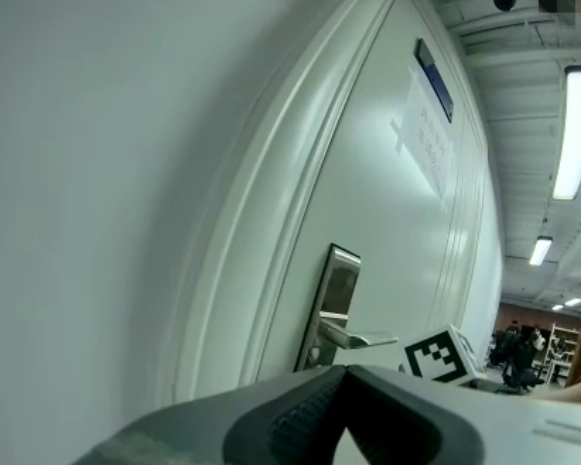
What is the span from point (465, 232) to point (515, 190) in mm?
1569

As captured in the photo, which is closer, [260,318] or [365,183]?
[260,318]

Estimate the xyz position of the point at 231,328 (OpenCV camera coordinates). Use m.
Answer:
(-0.066, 0.101, 0.217)

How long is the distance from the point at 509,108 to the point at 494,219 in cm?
86.6

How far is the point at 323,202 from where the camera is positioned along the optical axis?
29.6 cm

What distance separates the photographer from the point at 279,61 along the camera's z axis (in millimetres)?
231

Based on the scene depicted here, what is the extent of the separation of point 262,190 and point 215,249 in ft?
0.253

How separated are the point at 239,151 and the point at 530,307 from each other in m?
6.069

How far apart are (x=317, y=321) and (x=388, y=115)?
1.323 feet

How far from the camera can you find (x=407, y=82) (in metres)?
0.409

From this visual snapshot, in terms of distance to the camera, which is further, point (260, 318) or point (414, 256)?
point (414, 256)

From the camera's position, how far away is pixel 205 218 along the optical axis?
20.5 centimetres

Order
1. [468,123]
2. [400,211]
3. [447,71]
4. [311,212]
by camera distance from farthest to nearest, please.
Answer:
[468,123] → [447,71] → [400,211] → [311,212]

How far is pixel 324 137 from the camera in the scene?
284 mm

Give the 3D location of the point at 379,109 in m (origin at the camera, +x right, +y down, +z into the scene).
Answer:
(0.157, -0.237, 0.354)

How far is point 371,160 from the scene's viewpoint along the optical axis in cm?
34.9

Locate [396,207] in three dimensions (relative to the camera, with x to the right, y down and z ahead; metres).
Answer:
(0.214, -0.056, 0.401)

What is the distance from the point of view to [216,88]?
0.662ft

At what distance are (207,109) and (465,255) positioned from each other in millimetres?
1024

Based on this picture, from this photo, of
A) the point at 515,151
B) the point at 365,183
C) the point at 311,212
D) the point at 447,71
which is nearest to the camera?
the point at 311,212

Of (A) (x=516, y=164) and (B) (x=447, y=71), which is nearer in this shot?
(B) (x=447, y=71)

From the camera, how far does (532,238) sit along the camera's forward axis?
5.424ft

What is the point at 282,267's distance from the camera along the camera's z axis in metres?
0.261
